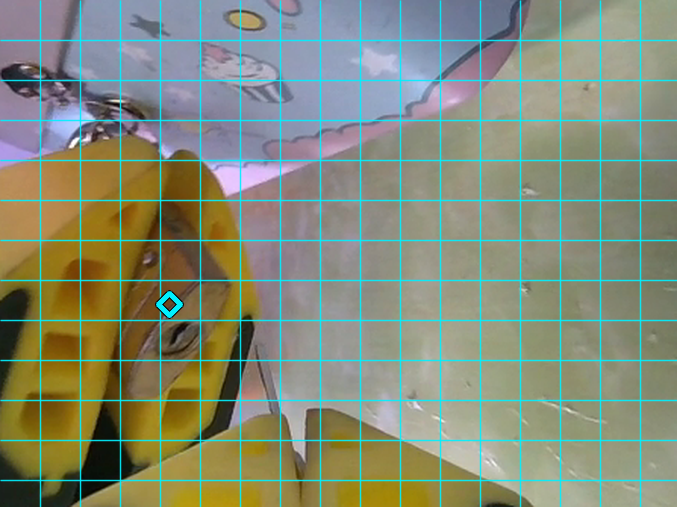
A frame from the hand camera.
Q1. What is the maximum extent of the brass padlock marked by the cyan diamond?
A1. 3.3 cm

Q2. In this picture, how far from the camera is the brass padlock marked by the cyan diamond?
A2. 10.3 cm

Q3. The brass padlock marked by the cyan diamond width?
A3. 1.7 cm

